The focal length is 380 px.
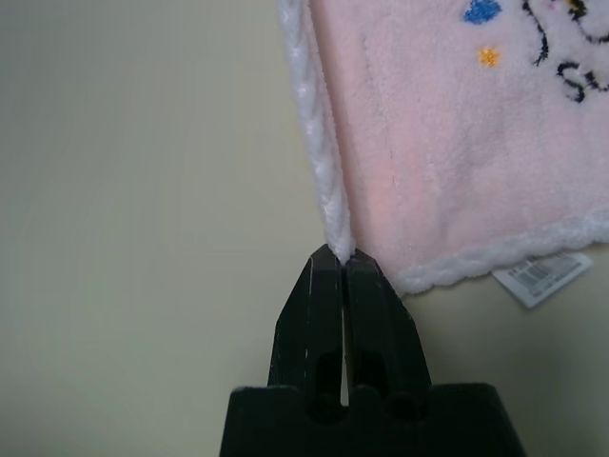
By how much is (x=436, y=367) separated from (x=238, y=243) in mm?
82

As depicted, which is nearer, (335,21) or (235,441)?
(235,441)

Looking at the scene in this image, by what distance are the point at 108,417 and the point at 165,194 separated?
0.293 feet

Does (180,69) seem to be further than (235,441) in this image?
Yes

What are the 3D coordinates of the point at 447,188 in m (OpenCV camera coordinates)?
(0.048, -0.014, 0.120)

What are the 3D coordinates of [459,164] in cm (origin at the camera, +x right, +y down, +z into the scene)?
(5.1, -2.1, 11.9)

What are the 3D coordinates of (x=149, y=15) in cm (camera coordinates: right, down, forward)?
(-6.0, -8.6, 14.8)

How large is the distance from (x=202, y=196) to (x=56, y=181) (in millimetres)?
63

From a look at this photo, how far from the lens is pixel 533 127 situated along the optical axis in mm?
118

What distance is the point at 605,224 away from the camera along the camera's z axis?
0.112 m

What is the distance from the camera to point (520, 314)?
0.125m

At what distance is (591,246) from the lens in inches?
4.71

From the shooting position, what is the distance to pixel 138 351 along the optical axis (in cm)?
14.4

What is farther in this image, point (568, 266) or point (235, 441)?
point (568, 266)

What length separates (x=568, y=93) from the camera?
116 millimetres

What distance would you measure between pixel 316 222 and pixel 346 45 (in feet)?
0.204

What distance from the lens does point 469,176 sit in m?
0.120

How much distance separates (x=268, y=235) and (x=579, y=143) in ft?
0.346

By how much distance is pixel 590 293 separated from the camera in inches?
4.80

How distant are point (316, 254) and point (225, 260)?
0.130 ft

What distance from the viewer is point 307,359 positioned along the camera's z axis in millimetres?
79
